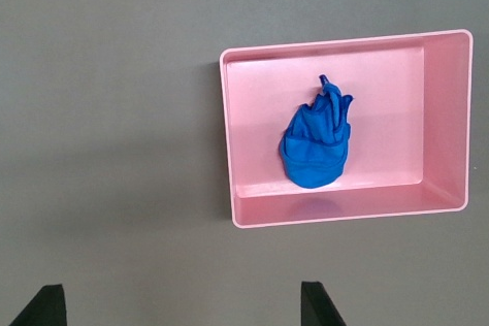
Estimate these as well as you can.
the blue trash width across: 0.10 m
max dimension of the blue trash: 0.15 m
the blue trash depth (from camera): 0.60 m
distance from camera to the pink bin: 0.55 m
the pink bin @ (450, 128) distance from the blue trash @ (315, 143): 0.18 m
